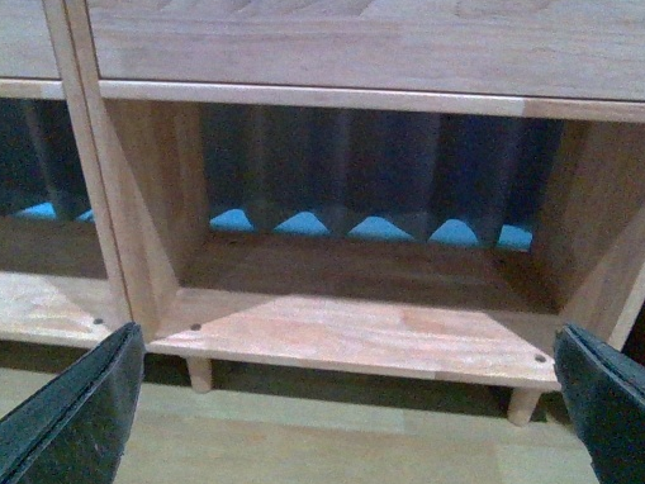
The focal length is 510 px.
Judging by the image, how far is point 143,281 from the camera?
619 millimetres

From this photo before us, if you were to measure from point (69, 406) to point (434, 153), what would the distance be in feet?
2.535

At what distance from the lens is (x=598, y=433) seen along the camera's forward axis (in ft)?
0.296

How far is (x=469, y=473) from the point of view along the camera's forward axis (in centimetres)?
68.4

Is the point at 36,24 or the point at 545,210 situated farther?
the point at 545,210

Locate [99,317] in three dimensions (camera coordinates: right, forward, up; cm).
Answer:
(-32.1, 71.5, -10.9)

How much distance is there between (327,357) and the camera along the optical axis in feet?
2.196

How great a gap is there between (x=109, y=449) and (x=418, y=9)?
391 mm

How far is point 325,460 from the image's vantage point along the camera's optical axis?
69.6cm

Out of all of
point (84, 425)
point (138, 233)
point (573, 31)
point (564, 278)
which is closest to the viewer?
point (84, 425)

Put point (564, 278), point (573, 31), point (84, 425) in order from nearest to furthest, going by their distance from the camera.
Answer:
point (84, 425) → point (573, 31) → point (564, 278)

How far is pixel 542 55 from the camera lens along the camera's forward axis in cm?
40.7

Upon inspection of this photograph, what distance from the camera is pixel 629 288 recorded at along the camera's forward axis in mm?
544

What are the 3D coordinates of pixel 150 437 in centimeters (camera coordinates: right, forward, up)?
(-24.6, 71.4, -27.9)

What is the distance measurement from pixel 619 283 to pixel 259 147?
0.535 meters

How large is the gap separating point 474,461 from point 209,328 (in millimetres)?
406

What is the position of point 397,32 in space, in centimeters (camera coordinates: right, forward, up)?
(6.0, 40.1, 16.8)

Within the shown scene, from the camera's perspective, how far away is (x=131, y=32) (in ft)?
1.365

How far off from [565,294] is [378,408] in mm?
313

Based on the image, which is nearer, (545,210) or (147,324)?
(147,324)

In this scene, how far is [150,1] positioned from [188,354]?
452 mm

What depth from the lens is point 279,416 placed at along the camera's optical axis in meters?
0.750

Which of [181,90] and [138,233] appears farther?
[138,233]
